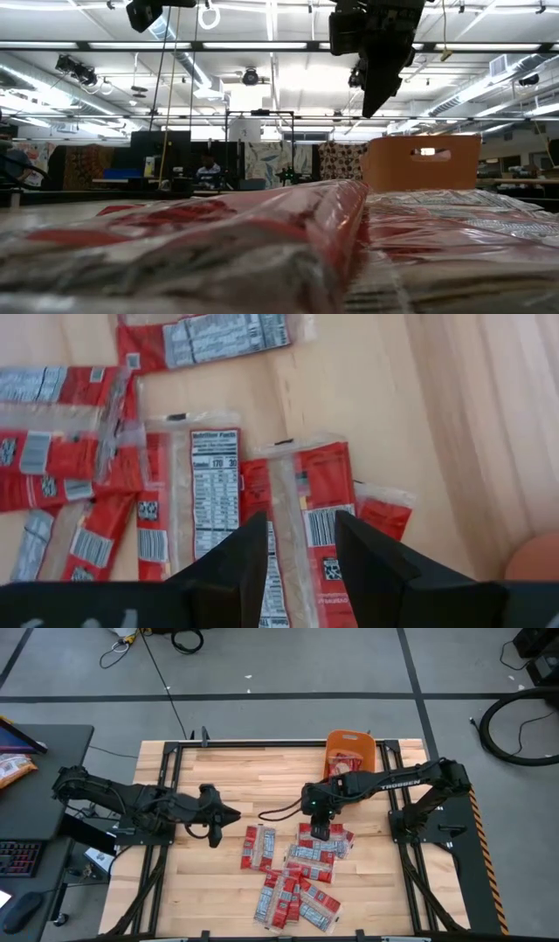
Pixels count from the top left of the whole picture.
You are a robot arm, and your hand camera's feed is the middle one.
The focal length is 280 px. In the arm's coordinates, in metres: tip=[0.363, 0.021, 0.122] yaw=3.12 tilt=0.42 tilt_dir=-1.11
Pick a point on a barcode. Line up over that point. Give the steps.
Barcode: pixel (322, 527)
Where the gripper would land: (318, 500)
Gap right in the picture ~ 0.003 m
Gap up in the picture ~ -0.020 m
Picture right, in the arm's axes = (cos(yaw), sin(yaw)) = (cos(3.12), sin(3.12)) = (-1.000, 0.022)
Picture up, in the arm's axes = (-sin(yaw), cos(yaw)) = (-0.022, -1.000)
Move = gap right * picture right + gap up * picture up = 0.003 * (-1.000, 0.022) + (-0.020) * (-0.022, -1.000) = (-0.003, 0.020) m
Target = tip + move = (0.363, 0.021) + (-0.003, 0.020) = (0.360, 0.041) m
Length of the move = sqrt((-0.003)**2 + 0.020**2) = 0.02022 m
Lined up before moving (within 0.02 m)? 0.02022 >= 0.02, so no
